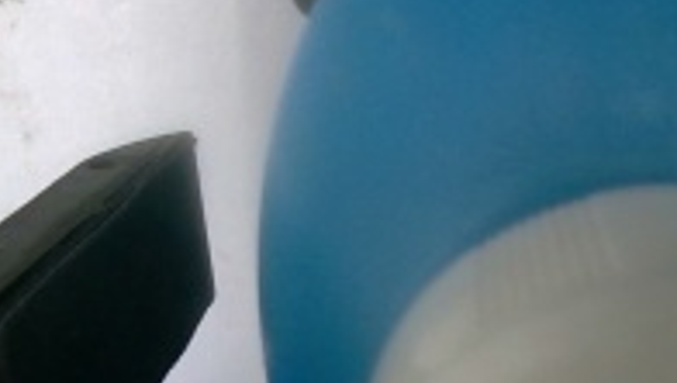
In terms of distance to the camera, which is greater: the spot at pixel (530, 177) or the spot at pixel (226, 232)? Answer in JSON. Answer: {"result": "spot at pixel (226, 232)"}
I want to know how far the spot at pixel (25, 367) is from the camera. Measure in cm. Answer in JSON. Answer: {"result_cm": 7.0}
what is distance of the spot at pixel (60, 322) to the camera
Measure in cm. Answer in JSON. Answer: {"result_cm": 7.5}
